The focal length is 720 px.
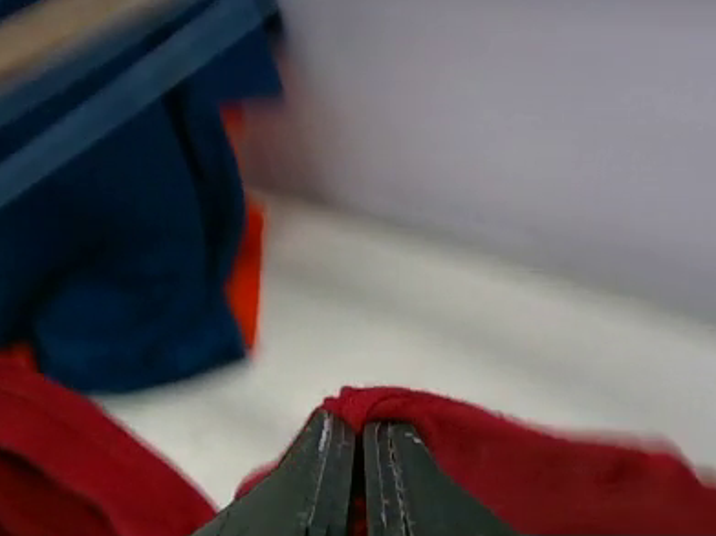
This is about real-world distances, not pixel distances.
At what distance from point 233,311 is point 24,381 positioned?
0.49 metres

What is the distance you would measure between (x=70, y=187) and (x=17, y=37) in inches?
7.71

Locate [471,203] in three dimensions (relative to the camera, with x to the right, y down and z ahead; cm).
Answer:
(11.3, -6.3, 72.5)

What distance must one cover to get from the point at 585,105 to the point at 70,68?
39.7 centimetres

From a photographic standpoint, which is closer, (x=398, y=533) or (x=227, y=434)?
(x=398, y=533)

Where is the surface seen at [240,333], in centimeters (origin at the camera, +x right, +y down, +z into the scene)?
(-11.4, 6.5, 70.2)

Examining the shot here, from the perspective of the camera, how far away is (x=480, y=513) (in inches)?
3.40

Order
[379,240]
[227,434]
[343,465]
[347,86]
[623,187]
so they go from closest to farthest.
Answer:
1. [343,465]
2. [623,187]
3. [227,434]
4. [347,86]
5. [379,240]

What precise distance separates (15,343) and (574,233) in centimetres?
55.5

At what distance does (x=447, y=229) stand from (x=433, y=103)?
0.487 ft

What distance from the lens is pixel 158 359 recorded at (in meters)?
0.70

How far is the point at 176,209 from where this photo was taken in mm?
715

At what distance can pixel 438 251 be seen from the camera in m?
0.74

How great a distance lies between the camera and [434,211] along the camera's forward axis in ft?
2.50

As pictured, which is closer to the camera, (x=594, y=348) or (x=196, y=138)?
(x=594, y=348)

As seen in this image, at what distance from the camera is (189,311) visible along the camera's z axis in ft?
2.40

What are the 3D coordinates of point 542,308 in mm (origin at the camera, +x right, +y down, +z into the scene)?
(171, 38, 666)

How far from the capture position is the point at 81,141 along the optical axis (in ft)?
2.08

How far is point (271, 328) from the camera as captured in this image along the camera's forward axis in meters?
0.72

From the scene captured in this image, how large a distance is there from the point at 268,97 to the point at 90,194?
19.3cm

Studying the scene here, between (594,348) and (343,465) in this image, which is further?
(594,348)

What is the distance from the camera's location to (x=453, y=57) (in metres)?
0.61

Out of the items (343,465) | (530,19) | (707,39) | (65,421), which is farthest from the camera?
(530,19)
